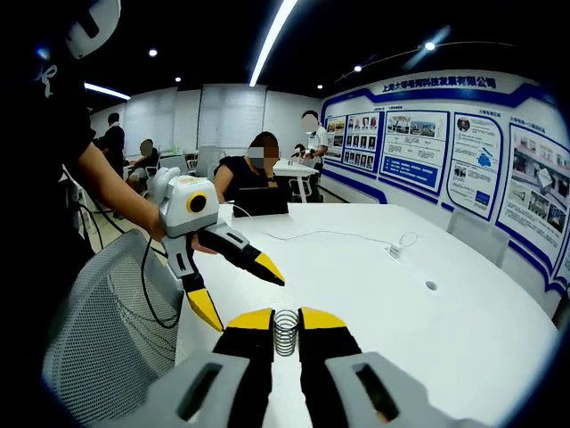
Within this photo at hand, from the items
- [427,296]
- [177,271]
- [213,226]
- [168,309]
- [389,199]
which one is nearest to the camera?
[177,271]

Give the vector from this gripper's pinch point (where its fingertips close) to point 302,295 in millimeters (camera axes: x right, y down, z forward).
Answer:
(25, 90, 237)

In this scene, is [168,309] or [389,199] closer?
[168,309]

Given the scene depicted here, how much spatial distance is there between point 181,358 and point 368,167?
3.38 metres

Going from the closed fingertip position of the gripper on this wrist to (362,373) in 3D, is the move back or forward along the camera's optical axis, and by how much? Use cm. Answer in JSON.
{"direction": "back", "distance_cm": 8.1}

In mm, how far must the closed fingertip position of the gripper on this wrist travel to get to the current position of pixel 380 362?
85

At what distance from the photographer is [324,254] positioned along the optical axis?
20.37 inches

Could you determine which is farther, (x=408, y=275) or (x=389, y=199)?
(x=389, y=199)

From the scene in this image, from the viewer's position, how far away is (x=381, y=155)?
2.61m

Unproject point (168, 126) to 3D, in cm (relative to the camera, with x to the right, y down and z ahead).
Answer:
(-294.1, -233.8, 349.4)

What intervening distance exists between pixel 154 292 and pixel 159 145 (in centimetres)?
487.9

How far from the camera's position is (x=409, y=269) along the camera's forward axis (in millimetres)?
457

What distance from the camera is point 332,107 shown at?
3.81 meters

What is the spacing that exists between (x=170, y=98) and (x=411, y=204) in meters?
5.50

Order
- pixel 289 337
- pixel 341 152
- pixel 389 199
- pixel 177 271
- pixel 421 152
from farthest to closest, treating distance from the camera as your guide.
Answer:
pixel 341 152 > pixel 389 199 > pixel 421 152 > pixel 177 271 > pixel 289 337

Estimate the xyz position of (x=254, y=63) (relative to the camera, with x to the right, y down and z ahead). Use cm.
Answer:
(-70.3, -325.0, 281.5)

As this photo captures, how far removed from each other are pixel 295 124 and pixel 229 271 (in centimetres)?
480.2

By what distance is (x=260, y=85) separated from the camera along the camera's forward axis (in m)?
3.79

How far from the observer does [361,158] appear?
10.249ft

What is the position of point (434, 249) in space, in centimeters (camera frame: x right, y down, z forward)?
(58.6, 11.2, 58.1)

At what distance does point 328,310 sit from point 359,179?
3323 millimetres

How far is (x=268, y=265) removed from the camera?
0.739 feet

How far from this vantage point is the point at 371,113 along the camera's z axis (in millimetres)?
2629

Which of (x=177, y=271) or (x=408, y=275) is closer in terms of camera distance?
(x=177, y=271)

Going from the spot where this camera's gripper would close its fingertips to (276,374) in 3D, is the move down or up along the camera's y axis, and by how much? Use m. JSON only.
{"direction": "down", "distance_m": 0.155}

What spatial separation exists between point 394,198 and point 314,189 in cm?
122.9

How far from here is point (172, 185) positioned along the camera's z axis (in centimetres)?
18.5
